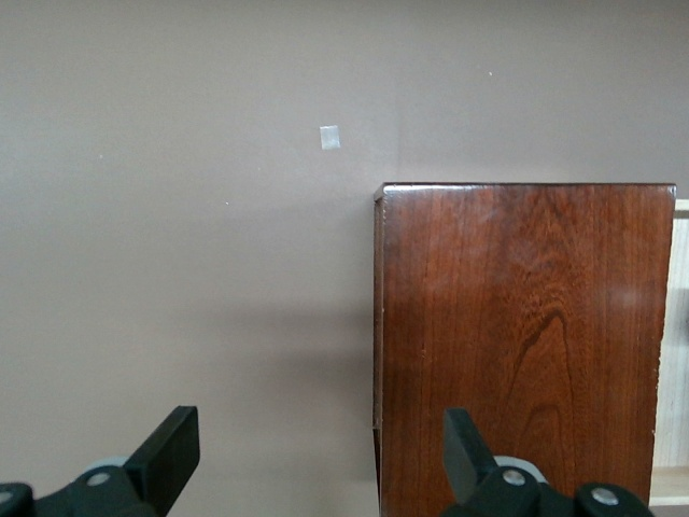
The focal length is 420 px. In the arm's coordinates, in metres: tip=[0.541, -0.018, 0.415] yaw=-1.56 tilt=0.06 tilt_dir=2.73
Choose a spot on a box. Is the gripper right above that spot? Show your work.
Box: at (522, 345)
Where the gripper would land: (347, 265)
Error right in the picture ≈ 0.164 m
Error up in the picture ≈ -0.045 m
Picture right, in the arm's axes = (cos(yaw), sin(yaw)) = (cos(-1.56), sin(-1.56)) = (0.011, -1.000)
Picture up, in the arm's axes = (-sin(yaw), cos(yaw)) = (1.000, 0.011)
Move = error right * picture right + error up * picture up = 0.164 * (0.011, -1.000) + (-0.045) * (1.000, 0.011) = (-0.043, -0.164) m
Target = tip + move = (0.541, -0.018) + (-0.043, -0.164) = (0.498, -0.182) m
Distance to move = sqrt((-0.043)^2 + (-0.164)^2) = 0.170 m
Lined up (within 0.02 m)? 0.170 >= 0.02, so no
